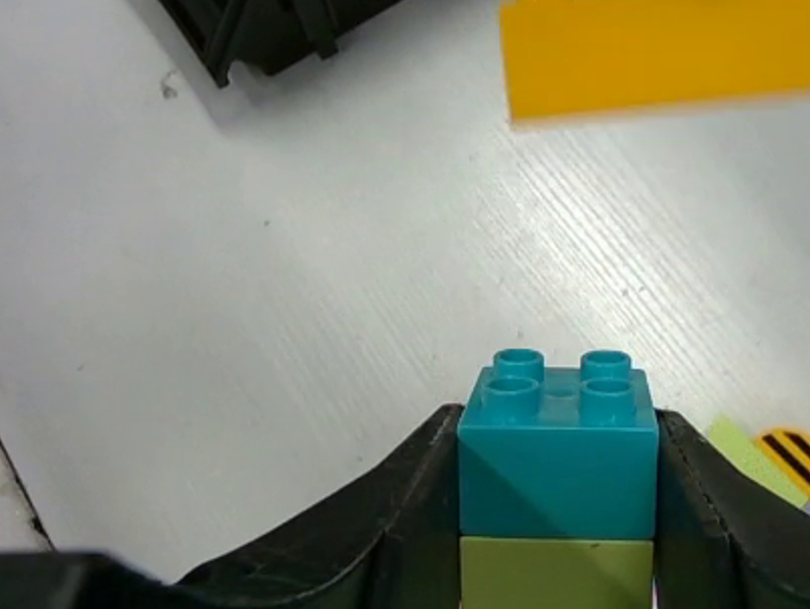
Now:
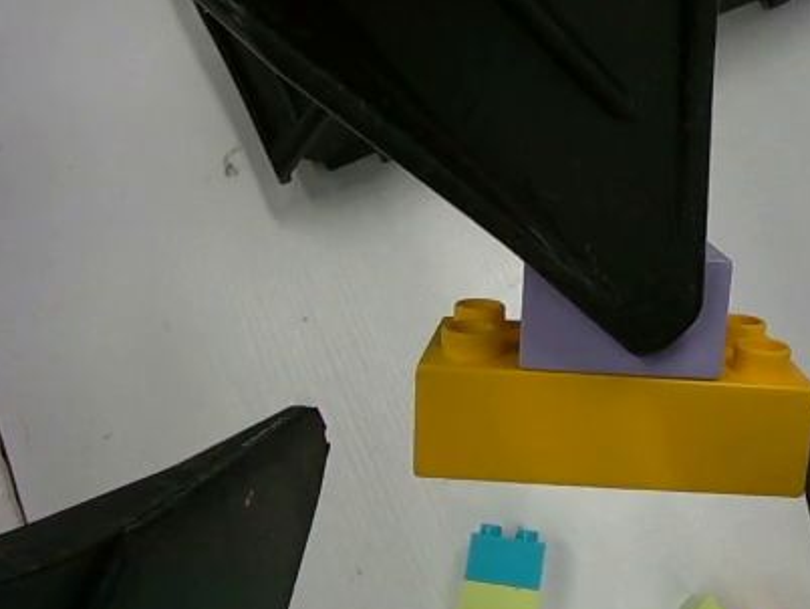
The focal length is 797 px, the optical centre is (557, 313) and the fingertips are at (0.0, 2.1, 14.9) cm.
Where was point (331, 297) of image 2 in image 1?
[288, 198]
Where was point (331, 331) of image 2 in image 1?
[294, 231]
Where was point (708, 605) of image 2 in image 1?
[721, 422]
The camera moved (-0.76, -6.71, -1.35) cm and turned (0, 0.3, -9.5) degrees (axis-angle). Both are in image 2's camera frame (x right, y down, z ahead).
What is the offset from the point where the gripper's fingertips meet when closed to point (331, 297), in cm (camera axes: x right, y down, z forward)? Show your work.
Same point in image 1: (288, 198)
Lens distortion: small
Without the rotation = (288, 198) rotated by (0, -0.3, 9.5) degrees = (306, 155)
Parallax in y = 155 - 297 = -142 px
Pixels from centre = 155 - 313 = -158 px
Depth = (focal length * move down - pixels from centre * move ahead) / parallax = (797 * (-6.71) - (-158) * (-1.35)) / (-142) = (-5347.87 - 213.3) / (-142) = -5561.17 / (-142) = 39.2 cm
Right of the camera = (x - centre x) * depth / focal length = (331 - 557) * 39.2 / 797 = -11.1 cm
Down from the camera = (y - centre y) * depth / focal length = (297 - 313) * 39.2 / 797 = -0.8 cm
From the fingertips = (right, down, depth) - fingertips = (-11.1, -0.8, 39.2) - (0.0, 2.1, 14.9) = (-11.1, -2.9, 24.3) cm
If I closed now, would that point be between the fingertips? no
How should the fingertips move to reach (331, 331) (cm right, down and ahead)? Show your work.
Same point in image 1: (294, 231)
Lens distortion: small
Without the rotation = (294, 231) rotated by (0, -0.3, 9.5) degrees = (307, 188)
Parallax in y = 188 - 331 = -143 px
Pixels from centre = 188 - 313 = -125 px
Depth = (focal length * move down - pixels from centre * move ahead) / parallax = (797 * (-6.71) - (-125) * (-1.35)) / (-143) = (-5347.87 - 168.75) / (-143) = -5516.62 / (-143) = 38.6 cm
Right of the camera = (x - centre x) * depth / focal length = (331 - 557) * 38.6 / 797 = -10.9 cm
Down from the camera = (y - centre y) * depth / focal length = (331 - 313) * 38.6 / 797 = 0.9 cm
From the fingertips = (right, down, depth) - fingertips = (-10.9, 0.9, 38.6) - (0.0, 2.1, 14.9) = (-10.9, -1.2, 23.7) cm
If I closed now, would that point be between the fingertips? no
